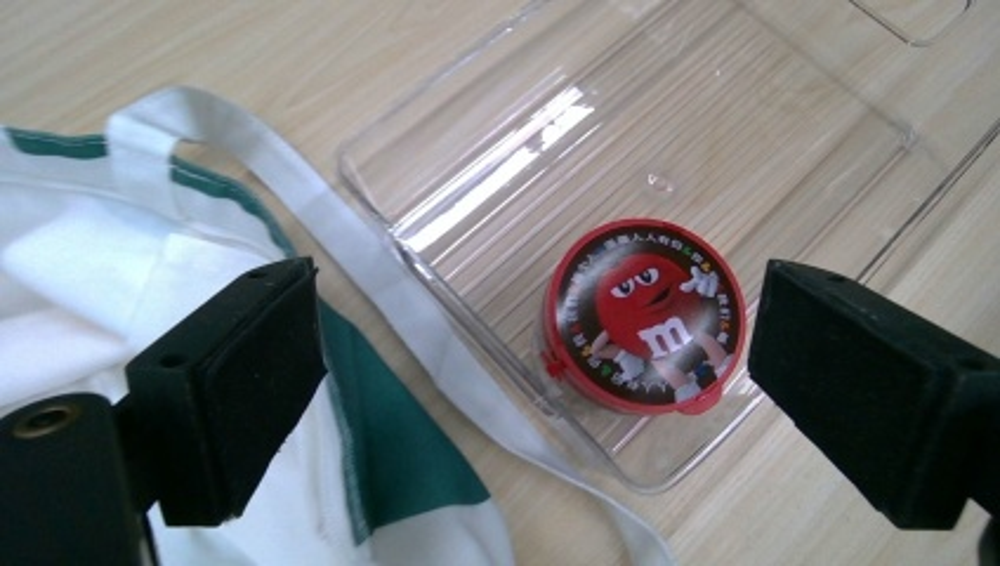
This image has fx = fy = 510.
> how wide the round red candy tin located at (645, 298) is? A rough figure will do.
0.06 meters.
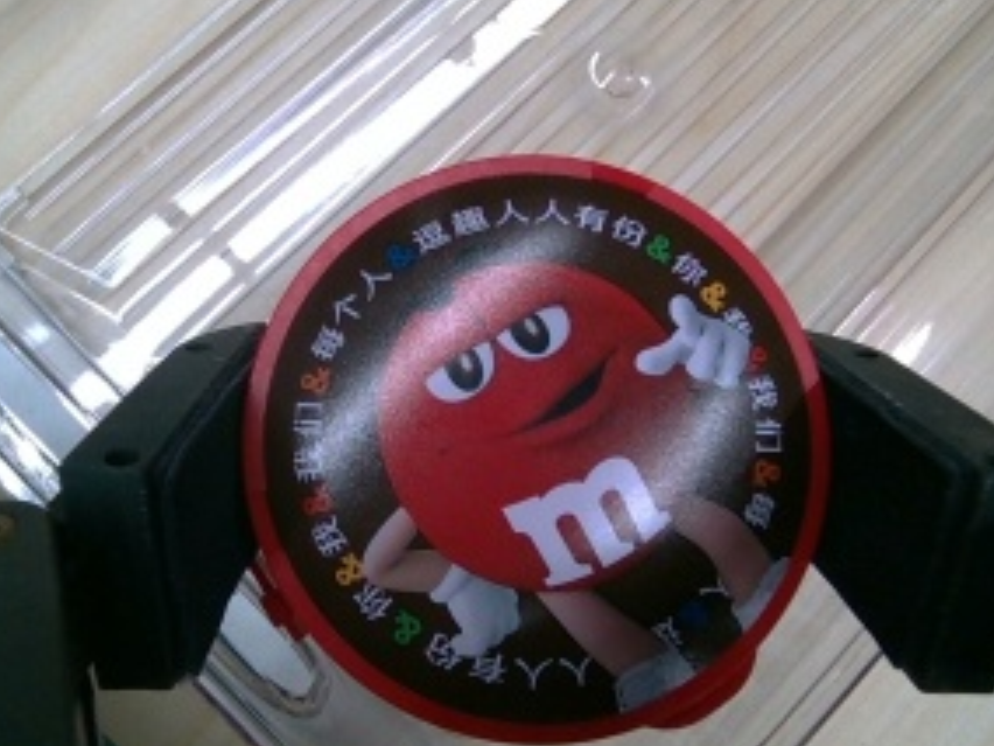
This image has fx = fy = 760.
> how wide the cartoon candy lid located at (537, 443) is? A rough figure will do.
0.06 meters.
